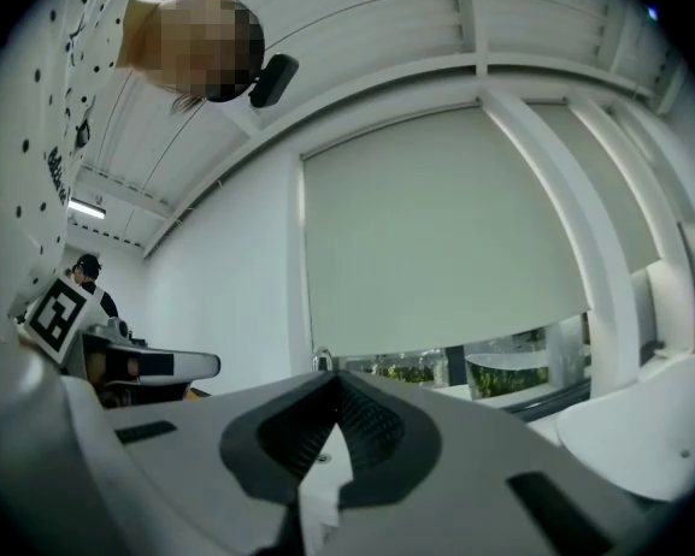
Q: How far away from the viewer does the surface at (266, 118) sit?
A: 116.4 centimeters
Q: Can you tell if the surface at (345, 153) is closer to the camera than the surface at (408, 323)? Answer yes or no.
A: No
Q: i need the depth for the surface at (246, 135)
A: 129.8 centimeters
Q: Depth to the surface at (373, 211), please.
A: 103.9 centimeters
Q: Let me know the depth of the surface at (355, 261).
A: 101.3 centimeters
Q: Between the surface at (355, 261) and the surface at (408, 323), how far is it?
A: 43.1 centimeters
Q: Straight-line distance, the surface at (345, 153) to the surface at (266, 118)?
A: 77.3 centimeters
